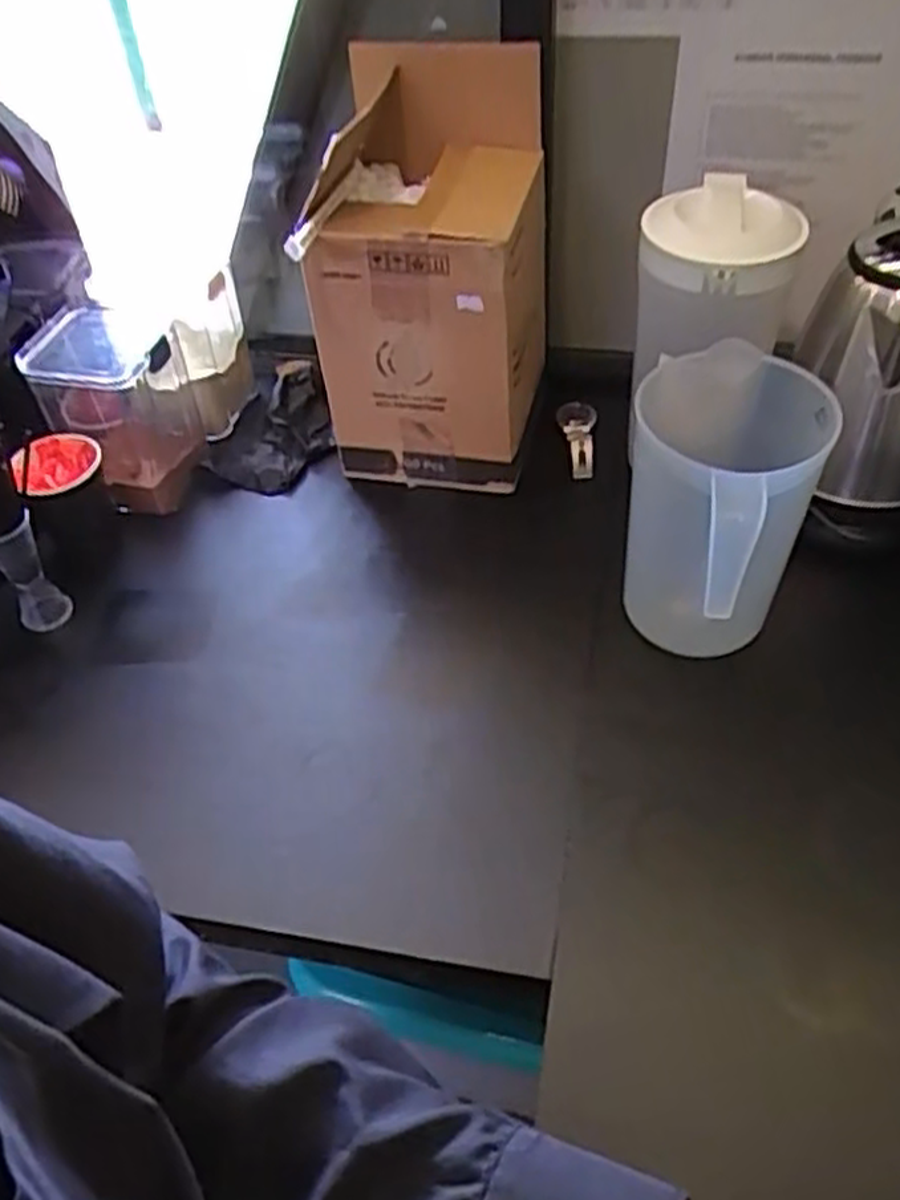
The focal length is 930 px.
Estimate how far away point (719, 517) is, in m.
0.624
